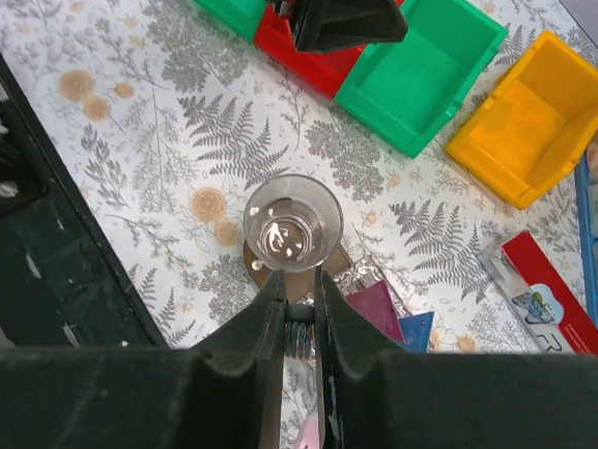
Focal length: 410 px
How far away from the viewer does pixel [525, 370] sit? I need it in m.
It's roughly 0.03 m from the lens.
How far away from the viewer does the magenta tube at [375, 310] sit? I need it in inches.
It's about 12 in away.
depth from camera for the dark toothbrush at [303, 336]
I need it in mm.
Approximately 122 mm.
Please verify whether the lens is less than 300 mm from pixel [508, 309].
No
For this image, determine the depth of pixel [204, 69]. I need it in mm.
About 505 mm.
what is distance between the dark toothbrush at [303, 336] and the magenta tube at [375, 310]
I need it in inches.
I'd say 8 in.
